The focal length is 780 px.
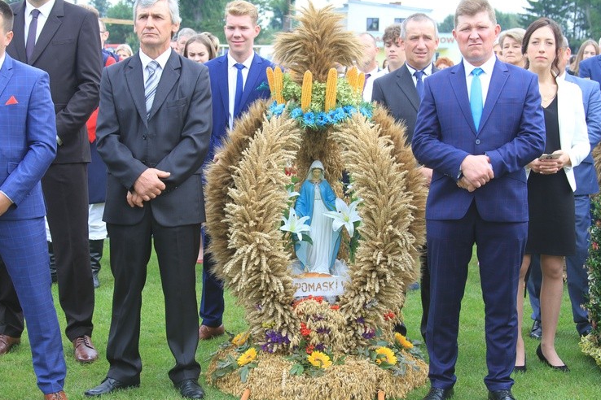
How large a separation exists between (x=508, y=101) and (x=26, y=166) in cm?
297

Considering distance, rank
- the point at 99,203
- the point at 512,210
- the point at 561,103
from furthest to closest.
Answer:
the point at 99,203
the point at 561,103
the point at 512,210

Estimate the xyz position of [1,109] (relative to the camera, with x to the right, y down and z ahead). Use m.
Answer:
(-1.82, -0.55, 4.77)

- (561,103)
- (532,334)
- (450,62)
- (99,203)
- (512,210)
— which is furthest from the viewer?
(450,62)

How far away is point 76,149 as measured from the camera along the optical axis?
616 cm

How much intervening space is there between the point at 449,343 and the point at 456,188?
103 centimetres

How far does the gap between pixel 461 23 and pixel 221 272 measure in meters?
2.34

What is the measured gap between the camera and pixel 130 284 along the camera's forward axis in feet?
17.4

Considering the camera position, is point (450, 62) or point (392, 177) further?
point (450, 62)

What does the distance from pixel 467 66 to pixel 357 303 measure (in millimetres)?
1747

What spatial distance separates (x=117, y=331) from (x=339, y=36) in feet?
8.48

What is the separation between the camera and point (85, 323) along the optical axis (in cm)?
625

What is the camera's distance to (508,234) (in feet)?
16.1

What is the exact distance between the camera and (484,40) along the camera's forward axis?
195 inches

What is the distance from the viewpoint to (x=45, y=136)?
4849mm

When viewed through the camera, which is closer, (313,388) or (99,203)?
(313,388)

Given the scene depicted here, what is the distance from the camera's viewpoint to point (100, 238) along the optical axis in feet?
29.7

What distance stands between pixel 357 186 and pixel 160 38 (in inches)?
65.4

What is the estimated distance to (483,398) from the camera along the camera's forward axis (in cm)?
526

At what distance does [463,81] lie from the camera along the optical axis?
4.99 meters

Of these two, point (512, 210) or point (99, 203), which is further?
point (99, 203)

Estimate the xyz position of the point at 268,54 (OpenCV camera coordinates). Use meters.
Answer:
(-0.26, -1.17, 6.27)

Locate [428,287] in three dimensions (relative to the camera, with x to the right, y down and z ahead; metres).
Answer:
(1.03, 0.70, 6.30)
